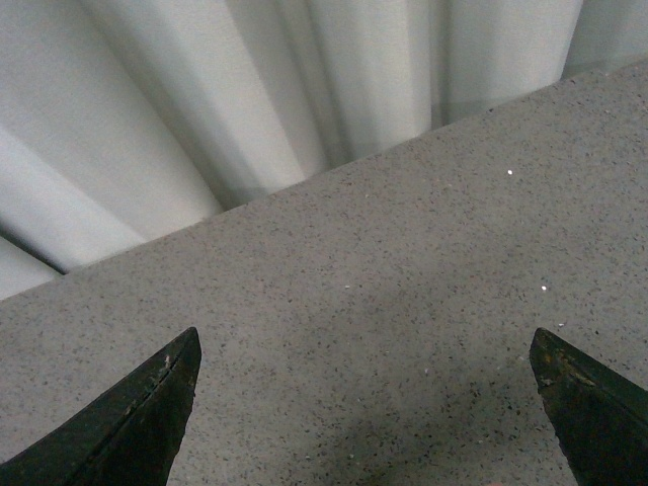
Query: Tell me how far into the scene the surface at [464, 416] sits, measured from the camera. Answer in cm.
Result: 25.0 cm
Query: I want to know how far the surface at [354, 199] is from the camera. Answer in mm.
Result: 353 mm
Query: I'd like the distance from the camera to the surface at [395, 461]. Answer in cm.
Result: 24.7 cm
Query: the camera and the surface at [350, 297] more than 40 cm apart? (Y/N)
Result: N
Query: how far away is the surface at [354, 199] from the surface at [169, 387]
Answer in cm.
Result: 28.5 cm
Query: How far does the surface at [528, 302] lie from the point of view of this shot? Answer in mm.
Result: 276 mm
